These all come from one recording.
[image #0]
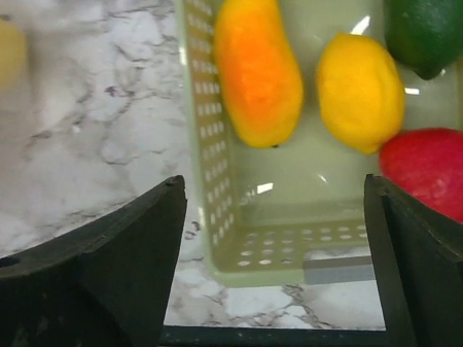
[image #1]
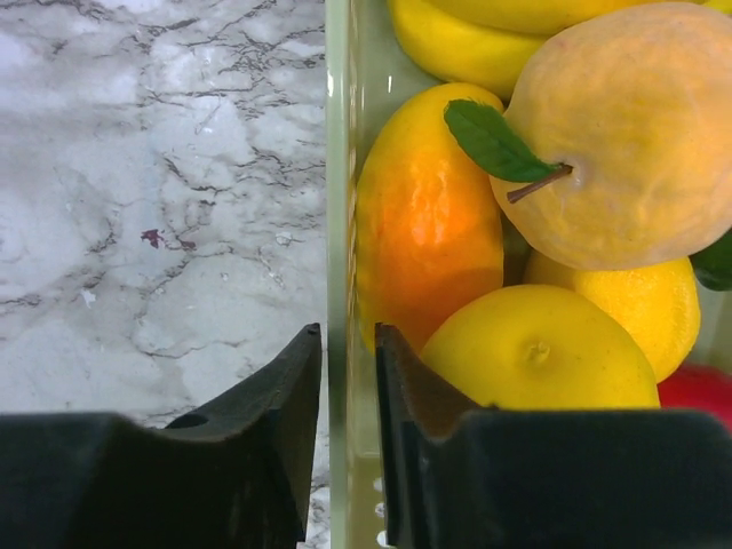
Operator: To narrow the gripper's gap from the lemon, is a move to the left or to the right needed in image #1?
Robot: Right
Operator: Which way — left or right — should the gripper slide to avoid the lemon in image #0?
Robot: Left
